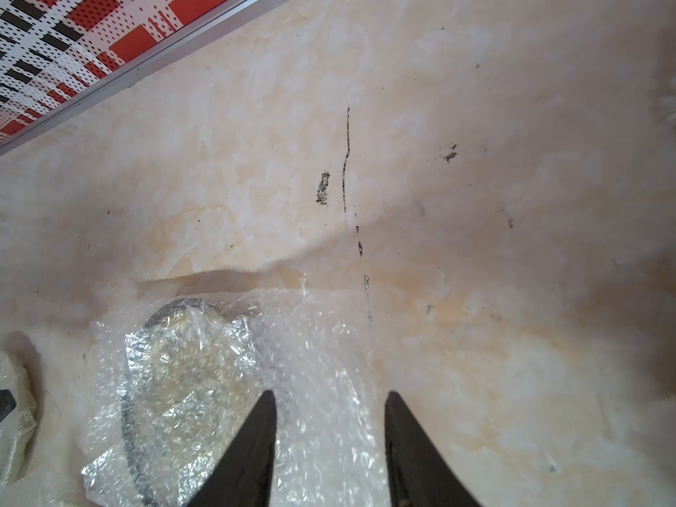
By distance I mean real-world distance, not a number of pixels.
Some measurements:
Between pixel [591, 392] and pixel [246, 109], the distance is 10.7 inches.
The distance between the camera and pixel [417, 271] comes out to 6.4 inches.
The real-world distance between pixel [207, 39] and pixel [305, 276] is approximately 9.6 inches.
